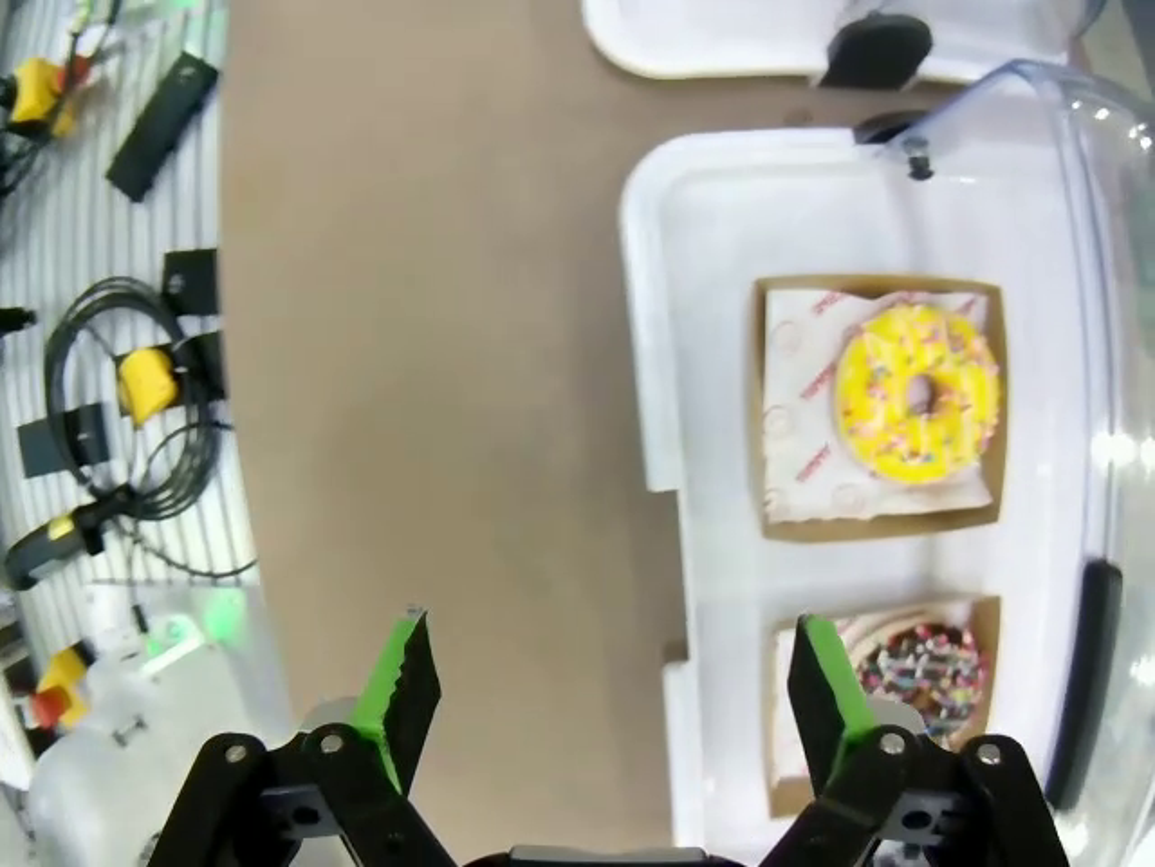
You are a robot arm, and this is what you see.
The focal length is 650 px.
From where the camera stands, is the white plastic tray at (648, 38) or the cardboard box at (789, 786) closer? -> Should be the white plastic tray.
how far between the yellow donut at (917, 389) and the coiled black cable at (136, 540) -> Just about 671 mm.
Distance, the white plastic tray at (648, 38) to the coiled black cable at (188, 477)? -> approx 515 mm
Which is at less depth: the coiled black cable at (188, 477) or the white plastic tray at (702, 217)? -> The white plastic tray is nearer the lens.
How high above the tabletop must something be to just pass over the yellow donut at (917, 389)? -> It reaches 39 mm.
